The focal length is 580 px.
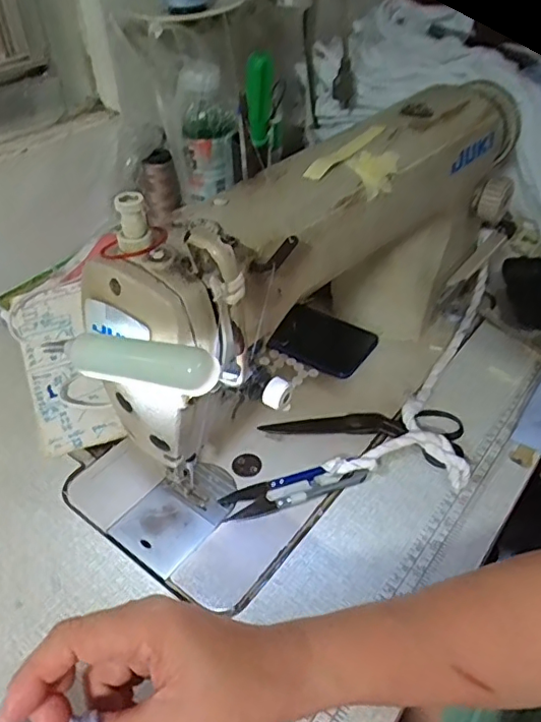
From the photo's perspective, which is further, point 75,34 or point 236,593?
point 75,34

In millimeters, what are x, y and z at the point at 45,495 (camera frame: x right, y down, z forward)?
(-178, 107, 456)

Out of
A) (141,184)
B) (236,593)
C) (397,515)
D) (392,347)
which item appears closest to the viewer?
(236,593)

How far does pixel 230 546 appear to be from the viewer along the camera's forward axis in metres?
0.423

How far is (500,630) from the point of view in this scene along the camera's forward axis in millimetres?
306

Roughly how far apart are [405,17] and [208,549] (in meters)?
0.758

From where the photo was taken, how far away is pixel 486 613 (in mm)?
306

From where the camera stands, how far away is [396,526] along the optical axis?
17.33 inches

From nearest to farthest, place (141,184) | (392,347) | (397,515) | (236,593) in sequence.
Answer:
1. (236,593)
2. (397,515)
3. (392,347)
4. (141,184)

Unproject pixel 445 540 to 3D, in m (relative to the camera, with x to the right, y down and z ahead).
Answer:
(0.131, 0.134, 0.429)

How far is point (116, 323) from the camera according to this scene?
31.7cm

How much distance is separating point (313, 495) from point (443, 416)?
0.498 ft

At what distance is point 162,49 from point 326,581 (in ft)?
1.838

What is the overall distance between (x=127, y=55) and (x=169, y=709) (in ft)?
2.022

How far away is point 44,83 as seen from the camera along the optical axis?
2.053 ft

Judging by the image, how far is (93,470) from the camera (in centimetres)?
47.6

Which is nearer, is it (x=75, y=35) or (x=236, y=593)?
(x=236, y=593)

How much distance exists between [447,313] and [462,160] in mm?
179

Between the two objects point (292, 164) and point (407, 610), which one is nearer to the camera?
point (407, 610)

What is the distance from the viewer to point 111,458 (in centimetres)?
48.6

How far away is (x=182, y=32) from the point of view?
0.611 m

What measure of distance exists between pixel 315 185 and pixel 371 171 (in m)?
0.049

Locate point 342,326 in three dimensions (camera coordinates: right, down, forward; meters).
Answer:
(0.077, -0.037, 0.622)
